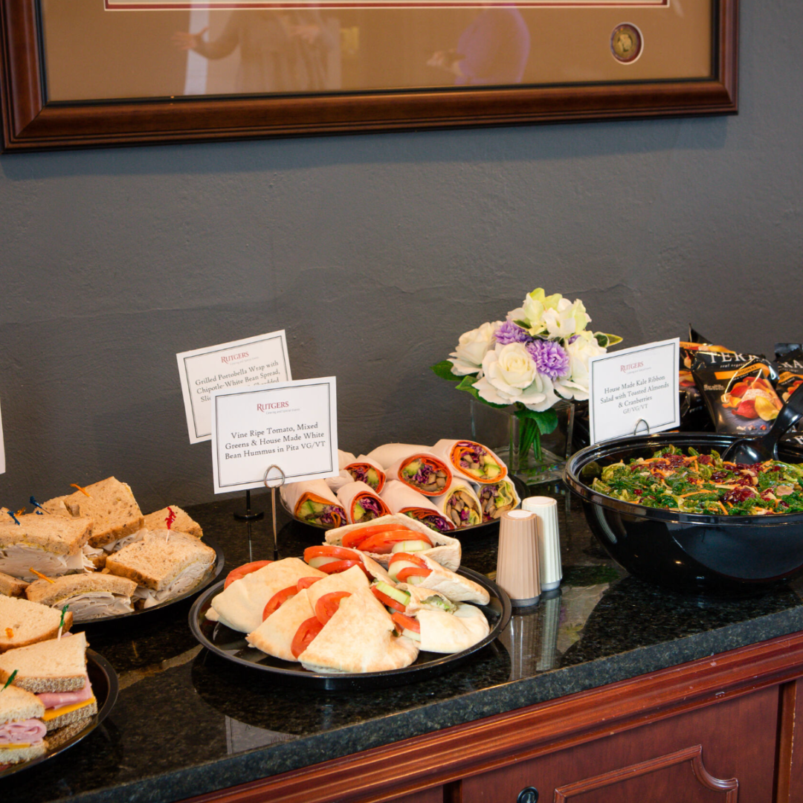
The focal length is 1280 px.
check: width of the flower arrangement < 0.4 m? Yes.
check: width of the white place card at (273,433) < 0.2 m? Yes.
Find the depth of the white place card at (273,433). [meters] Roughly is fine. 1.5 m.
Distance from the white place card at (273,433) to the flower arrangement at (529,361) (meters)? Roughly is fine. 0.4 m.
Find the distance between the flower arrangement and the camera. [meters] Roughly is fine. 1.6 m.
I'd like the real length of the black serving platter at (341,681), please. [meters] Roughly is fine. 0.3 m.
